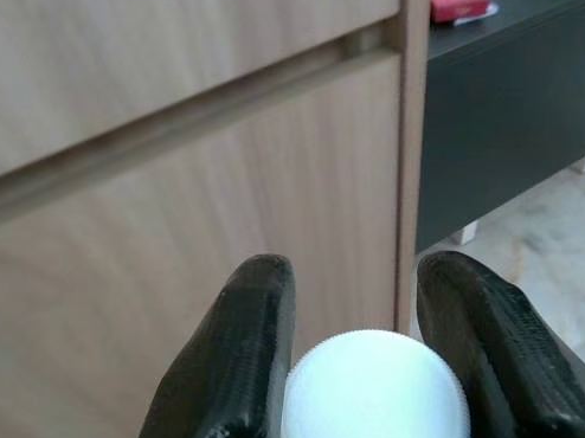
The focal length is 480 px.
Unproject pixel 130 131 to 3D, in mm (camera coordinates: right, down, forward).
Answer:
(-77, -42, 237)

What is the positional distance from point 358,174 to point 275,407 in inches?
11.11

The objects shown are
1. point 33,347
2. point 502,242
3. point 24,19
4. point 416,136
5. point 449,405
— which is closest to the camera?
point 449,405

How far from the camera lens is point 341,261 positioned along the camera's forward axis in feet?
1.28

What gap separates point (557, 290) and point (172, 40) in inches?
38.39

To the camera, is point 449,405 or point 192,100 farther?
point 192,100

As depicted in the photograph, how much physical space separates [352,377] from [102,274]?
0.753 feet

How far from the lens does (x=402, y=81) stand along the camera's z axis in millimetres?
304

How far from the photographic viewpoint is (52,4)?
18.3 centimetres

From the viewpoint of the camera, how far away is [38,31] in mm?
186

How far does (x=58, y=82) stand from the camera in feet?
0.65

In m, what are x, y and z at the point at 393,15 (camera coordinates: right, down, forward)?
(0.058, -0.115, 0.272)

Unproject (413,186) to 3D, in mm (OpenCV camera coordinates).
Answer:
(97, -26, 378)

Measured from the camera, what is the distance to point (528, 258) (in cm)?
101.5

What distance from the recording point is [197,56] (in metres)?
0.22

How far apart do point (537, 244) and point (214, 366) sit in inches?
44.27

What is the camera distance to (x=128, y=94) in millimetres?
217

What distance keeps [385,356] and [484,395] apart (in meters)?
0.02

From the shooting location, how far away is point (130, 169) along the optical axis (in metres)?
0.24

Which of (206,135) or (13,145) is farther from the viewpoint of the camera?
(206,135)

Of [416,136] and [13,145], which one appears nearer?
[13,145]

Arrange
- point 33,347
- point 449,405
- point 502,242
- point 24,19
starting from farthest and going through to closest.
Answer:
point 502,242, point 33,347, point 24,19, point 449,405

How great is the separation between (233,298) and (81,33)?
0.16 meters
